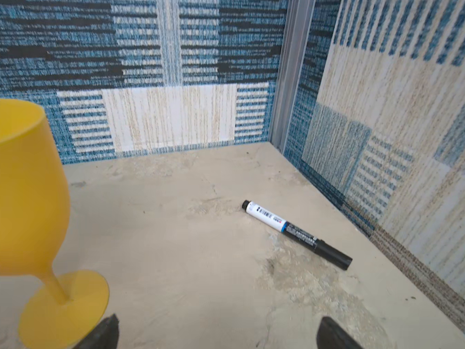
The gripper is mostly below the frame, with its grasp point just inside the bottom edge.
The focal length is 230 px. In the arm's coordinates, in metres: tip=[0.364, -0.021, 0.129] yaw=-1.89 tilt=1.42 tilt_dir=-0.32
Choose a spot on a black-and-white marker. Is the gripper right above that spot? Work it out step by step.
Black-and-white marker: pixel (296, 233)
Where the gripper would land: below the picture
Offset right in the picture ≈ 0.098 m
Offset up in the picture ≈ 0.166 m
Picture right, in the arm's axes = (cos(yaw), sin(yaw)) = (cos(-1.89), sin(-1.89)) = (-0.314, -0.949)
Picture up, in the arm's axes = (-sin(yaw), cos(yaw)) = (0.949, -0.314)
Move = offset right × picture right + offset up × picture up = 0.098 × (-0.314, -0.949) + 0.166 × (0.949, -0.314) = (0.127, -0.145) m
Target = tip + move = (0.364, -0.021) + (0.127, -0.145) = (0.491, -0.166) m
Length of the move = √(0.127² + (-0.145)²) = 0.193 m
Lined up (within 0.02 m)? 0.193 ≥ 0.02, so no
